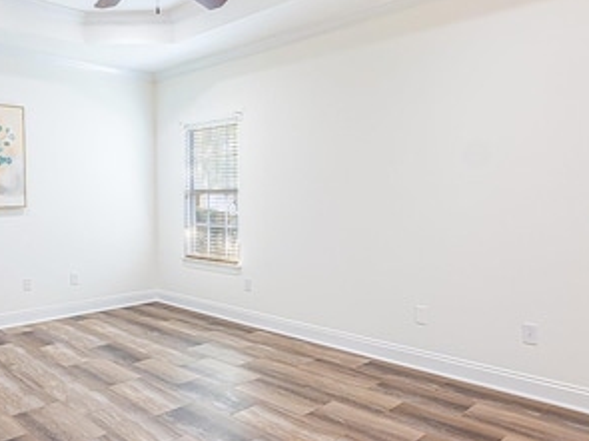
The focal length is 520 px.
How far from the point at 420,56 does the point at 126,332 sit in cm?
333

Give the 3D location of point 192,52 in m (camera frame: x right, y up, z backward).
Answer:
(-1.04, 1.66, -5.06)

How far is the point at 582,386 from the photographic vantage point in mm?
3264

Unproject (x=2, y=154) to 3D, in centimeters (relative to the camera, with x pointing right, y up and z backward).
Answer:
(-275, 62, -455)

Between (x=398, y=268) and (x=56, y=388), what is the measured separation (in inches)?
100

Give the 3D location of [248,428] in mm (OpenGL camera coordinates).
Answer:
(-268, -1129, -2797)

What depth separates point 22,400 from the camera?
9.84 feet

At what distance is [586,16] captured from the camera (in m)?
3.22

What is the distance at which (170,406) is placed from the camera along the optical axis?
303cm

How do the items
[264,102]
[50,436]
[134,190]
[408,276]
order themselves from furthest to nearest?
[134,190]
[264,102]
[408,276]
[50,436]

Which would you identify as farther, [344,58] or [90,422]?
[344,58]

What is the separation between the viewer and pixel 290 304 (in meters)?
4.70

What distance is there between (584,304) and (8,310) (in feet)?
15.2

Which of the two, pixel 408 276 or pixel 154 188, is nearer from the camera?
pixel 408 276

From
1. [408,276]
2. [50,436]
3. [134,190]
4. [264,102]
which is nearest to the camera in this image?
[50,436]

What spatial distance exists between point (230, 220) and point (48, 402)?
2.66m

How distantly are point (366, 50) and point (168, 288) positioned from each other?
11.1ft

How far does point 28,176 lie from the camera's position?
4766mm

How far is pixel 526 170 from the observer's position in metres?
3.44

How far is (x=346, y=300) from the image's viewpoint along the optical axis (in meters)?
4.31

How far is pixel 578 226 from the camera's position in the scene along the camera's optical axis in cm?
327

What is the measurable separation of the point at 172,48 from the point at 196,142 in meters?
1.07

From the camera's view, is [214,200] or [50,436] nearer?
[50,436]
